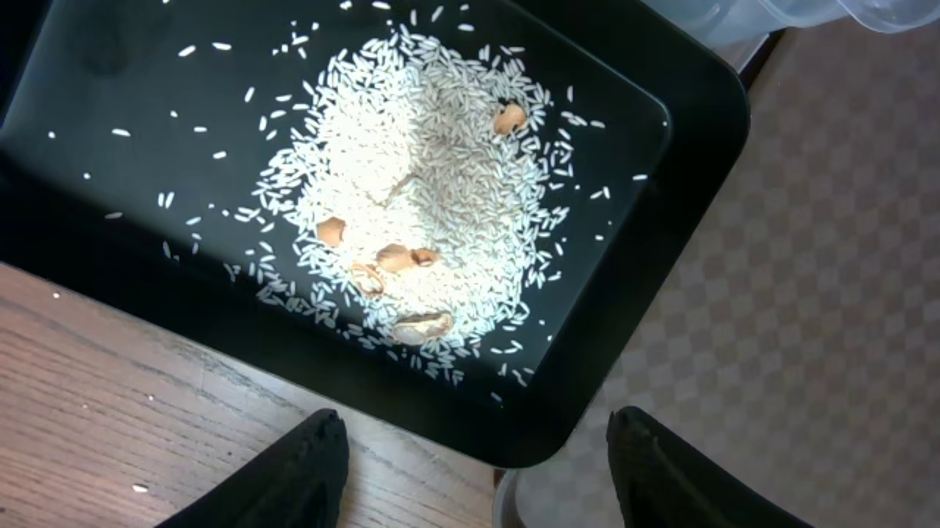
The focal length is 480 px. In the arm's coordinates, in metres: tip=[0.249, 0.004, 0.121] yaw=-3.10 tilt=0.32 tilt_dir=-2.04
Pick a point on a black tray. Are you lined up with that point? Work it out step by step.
Black tray: pixel (109, 79)
Going straight down, the gripper lands at: (428, 289)
Gap right in the image ≈ -0.126 m
Gap up in the image ≈ 0.086 m
Image right, in the arm's axes = (cos(yaw), sin(yaw)) = (cos(-3.10), sin(-3.10)) = (-0.999, -0.042)
Image up, in the arm's axes = (-sin(yaw), cos(yaw)) = (0.042, -0.999)
Move = gap right · image right + gap up · image up = -0.126 · (-0.999, -0.042) + 0.086 · (0.042, -0.999) = (0.129, -0.081) m
Target = tip + move = (0.249, 0.004) + (0.129, -0.081) = (0.378, -0.077) m
Length of the move = √(0.129² + (-0.081)²) = 0.152 m
Lined up (within 0.02 m)? 0.152 ≥ 0.02, so no
